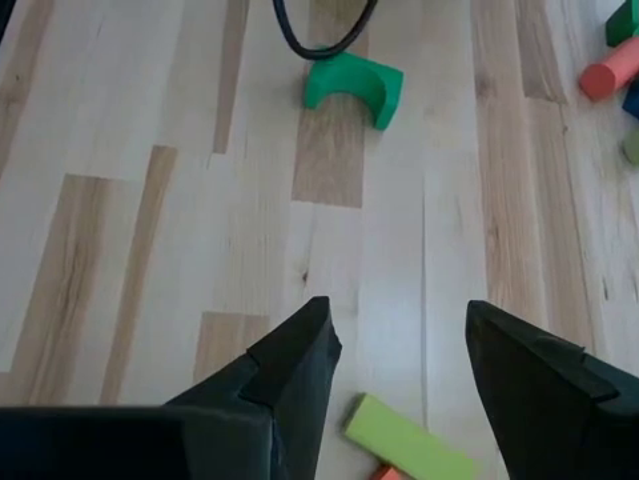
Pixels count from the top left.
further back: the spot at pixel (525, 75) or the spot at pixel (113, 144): spot at pixel (525, 75)
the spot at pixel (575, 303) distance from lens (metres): 0.281
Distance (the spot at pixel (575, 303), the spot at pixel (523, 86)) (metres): 0.178
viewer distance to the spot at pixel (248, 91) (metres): 0.299
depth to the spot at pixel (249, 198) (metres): 0.275
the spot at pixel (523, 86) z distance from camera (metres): 0.336
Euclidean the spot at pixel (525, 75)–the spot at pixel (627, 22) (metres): 0.111
